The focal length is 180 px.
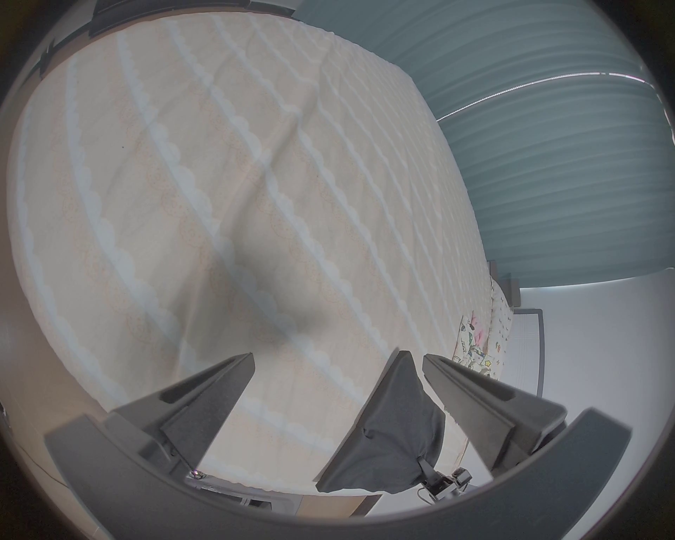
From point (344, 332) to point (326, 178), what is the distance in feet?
0.599

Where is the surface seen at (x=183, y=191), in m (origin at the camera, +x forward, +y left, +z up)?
(0.110, 0.119, 0.062)

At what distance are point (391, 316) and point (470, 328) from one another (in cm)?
47.2

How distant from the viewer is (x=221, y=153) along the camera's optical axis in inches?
5.06

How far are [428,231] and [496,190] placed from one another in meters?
1.296

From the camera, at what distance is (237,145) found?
138mm

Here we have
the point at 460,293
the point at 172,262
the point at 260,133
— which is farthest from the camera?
the point at 460,293

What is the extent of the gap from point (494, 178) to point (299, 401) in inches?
65.46

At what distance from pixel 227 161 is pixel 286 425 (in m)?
0.256

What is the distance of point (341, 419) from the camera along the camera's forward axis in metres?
0.188

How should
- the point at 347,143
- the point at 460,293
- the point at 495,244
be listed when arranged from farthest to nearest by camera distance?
the point at 495,244
the point at 460,293
the point at 347,143

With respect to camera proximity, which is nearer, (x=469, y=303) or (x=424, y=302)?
(x=424, y=302)

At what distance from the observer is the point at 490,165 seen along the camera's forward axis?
0.947m

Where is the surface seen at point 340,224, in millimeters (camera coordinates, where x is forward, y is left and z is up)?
(212, -5, 54)

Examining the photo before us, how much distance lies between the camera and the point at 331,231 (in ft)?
0.667

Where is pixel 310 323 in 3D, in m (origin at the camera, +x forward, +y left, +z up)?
(0.177, 0.025, -0.053)

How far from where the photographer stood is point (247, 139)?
0.144 metres

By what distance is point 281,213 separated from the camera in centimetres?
16.6

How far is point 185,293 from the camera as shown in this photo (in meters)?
0.110

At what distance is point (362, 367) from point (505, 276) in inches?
79.85

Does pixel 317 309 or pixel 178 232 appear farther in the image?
pixel 317 309

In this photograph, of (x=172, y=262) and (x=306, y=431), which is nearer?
(x=172, y=262)

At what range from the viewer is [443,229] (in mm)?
459
